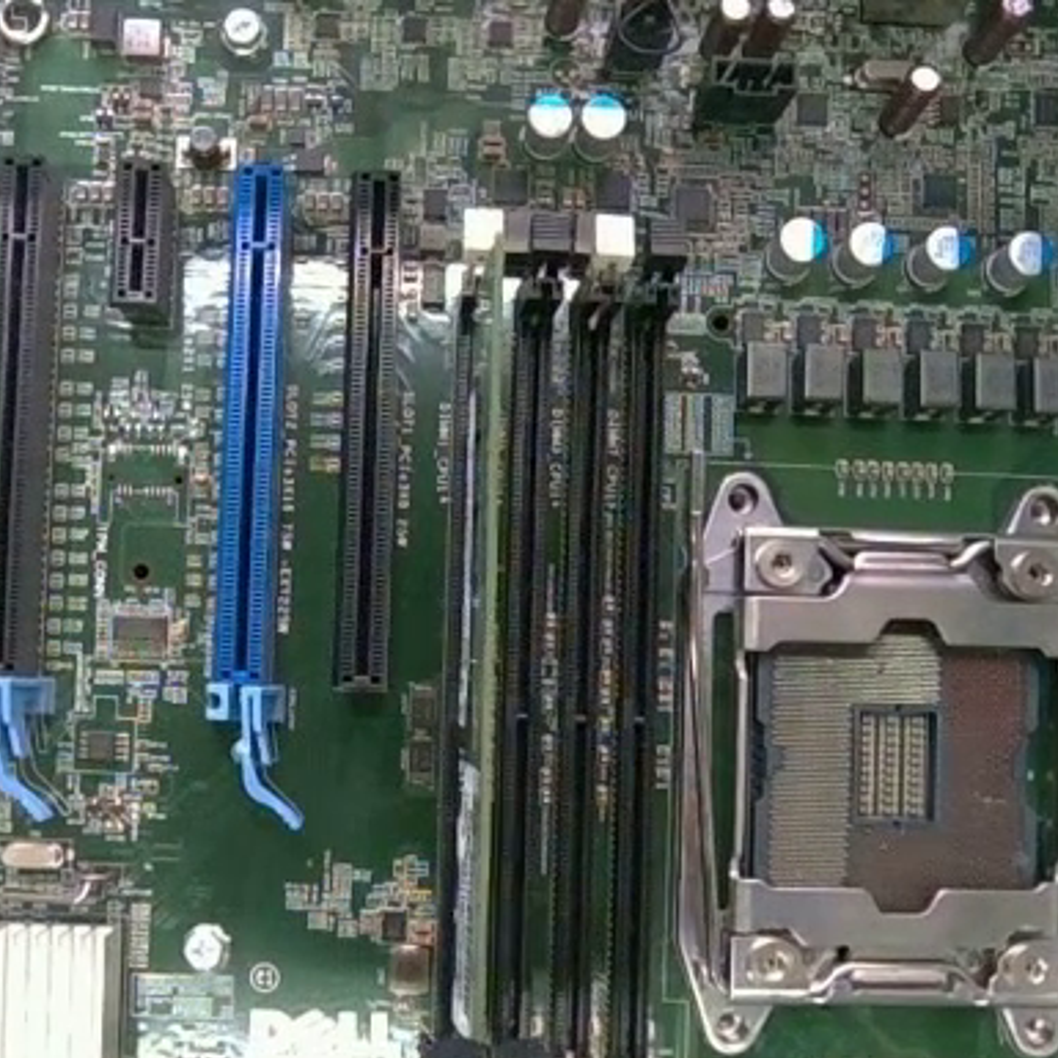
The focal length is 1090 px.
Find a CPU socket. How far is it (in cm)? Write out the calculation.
Location: (905, 836)
Endpoints: (906, 1003), (910, 533)
Size in the image = sqrt((910 - 906)^2 + (1003 - 533)^2) = 470 px
Physical size ≈ 8.4 cm
Depth = focal length * physical size / size in the image = 1090 * 8.4 / 470 = 19.5 cm
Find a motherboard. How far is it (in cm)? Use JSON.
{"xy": [300, 542], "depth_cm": 19.4}
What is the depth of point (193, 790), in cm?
19.2
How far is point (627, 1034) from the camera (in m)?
0.190
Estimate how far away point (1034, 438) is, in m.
0.199
